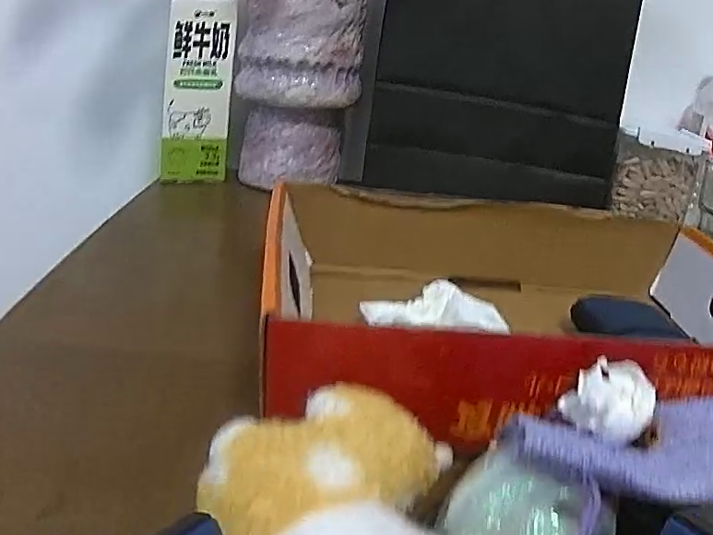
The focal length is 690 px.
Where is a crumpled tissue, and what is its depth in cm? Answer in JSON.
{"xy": [611, 398], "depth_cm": 27.2}
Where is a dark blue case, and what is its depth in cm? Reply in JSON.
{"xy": [624, 318], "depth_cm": 44.1}
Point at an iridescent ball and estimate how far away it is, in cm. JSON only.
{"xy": [527, 523], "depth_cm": 22.1}
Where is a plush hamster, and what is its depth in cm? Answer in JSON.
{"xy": [345, 523], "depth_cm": 20.9}
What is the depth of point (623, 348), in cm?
31.3
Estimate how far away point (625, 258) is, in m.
0.549
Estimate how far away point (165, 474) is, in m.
0.289
